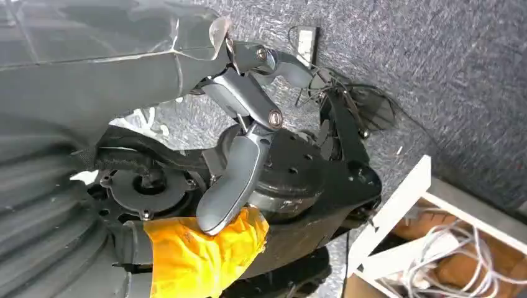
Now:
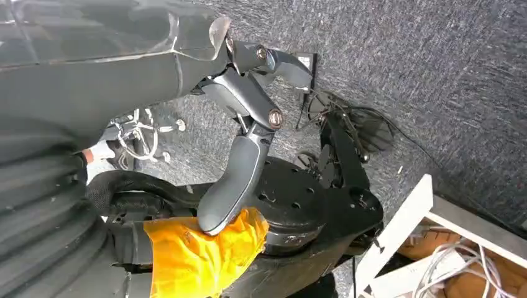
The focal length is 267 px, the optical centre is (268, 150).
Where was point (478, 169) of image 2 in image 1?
[479, 151]
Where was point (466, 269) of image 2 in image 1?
[459, 250]
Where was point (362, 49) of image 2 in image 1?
[366, 23]
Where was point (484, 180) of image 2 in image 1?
[484, 163]
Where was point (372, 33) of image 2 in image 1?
[378, 6]
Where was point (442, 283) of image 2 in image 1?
[434, 263]
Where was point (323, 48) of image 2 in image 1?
[326, 22]
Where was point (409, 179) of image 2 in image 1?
[408, 160]
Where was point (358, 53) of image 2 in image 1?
[362, 28]
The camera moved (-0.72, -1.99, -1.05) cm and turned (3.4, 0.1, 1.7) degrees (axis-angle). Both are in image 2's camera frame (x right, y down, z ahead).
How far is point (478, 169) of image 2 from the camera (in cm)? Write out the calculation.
In image 1: (479, 151)
Lens distortion: small
Corrected for the turn = (479, 151) rotated by (-3.4, -0.1, -1.7) degrees = (479, 161)
Shift in y = 161 - 169 = -8 px, too small to triangulate
Depth ~ 60.7 cm
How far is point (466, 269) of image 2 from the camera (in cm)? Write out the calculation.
In image 1: (459, 250)
Lens distortion: small
Corrected for the turn = (459, 250) rotated by (-3.4, -0.1, -1.7) degrees = (466, 262)
Shift in y = 262 - 269 = -7 px, too small to triangulate
Depth ~ 60.9 cm
